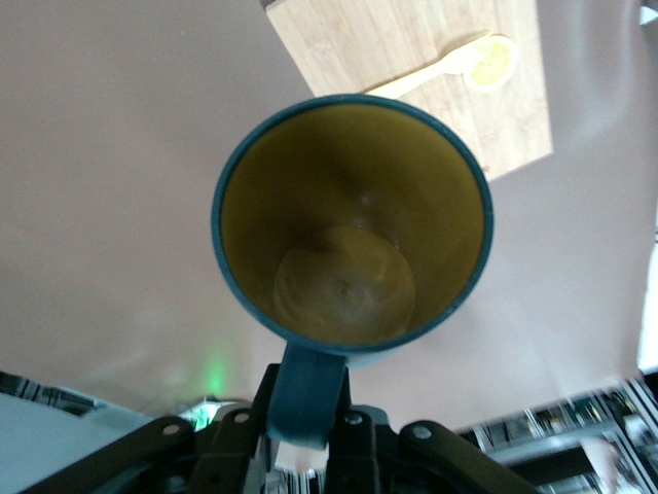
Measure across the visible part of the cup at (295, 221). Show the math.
Actual size ≈ 7.3 cm
Edges: (229, 158), (417, 337)
Size in the image = √((417 − 229)² + (337 − 158)²) = 260 px
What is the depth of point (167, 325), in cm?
73.7
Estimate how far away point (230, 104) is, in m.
0.449
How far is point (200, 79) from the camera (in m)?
0.425
